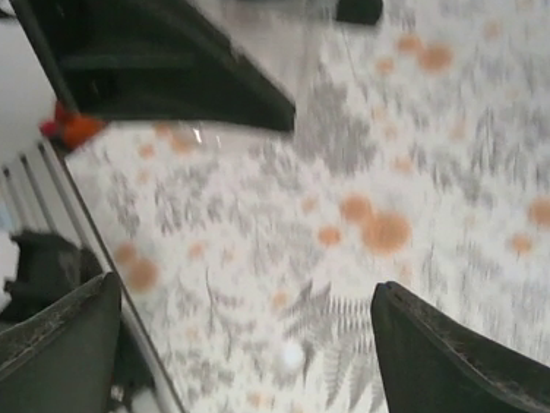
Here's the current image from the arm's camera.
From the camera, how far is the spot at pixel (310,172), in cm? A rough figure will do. 63
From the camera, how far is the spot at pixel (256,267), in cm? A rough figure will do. 59
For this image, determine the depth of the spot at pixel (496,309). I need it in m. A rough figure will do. 0.50
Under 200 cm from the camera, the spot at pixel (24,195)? yes
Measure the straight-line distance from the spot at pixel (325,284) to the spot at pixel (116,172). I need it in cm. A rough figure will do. 32
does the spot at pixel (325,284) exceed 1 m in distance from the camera no
